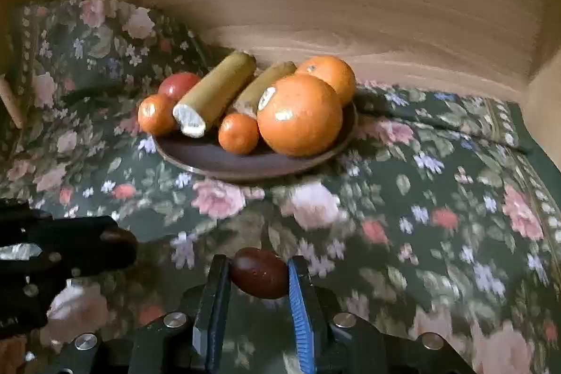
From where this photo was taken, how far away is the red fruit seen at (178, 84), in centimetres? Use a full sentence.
From the lens, the red fruit seen at (178, 84) is about 24.8 centimetres away.
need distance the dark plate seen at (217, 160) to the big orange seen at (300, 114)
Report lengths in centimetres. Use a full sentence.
From the dark plate seen at (217, 160) to the big orange seen at (300, 114) it is 7.9 centimetres.
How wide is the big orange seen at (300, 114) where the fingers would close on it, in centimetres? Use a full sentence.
To fit around the big orange seen at (300, 114), the fingers should spread 5.7 centimetres.
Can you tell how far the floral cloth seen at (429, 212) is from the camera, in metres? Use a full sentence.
Measured from the camera, the floral cloth seen at (429, 212) is 0.188 metres away.
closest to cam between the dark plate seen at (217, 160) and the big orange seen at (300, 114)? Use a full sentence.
Weighing the dark plate seen at (217, 160) against the big orange seen at (300, 114) for camera distance, the nearer is the big orange.
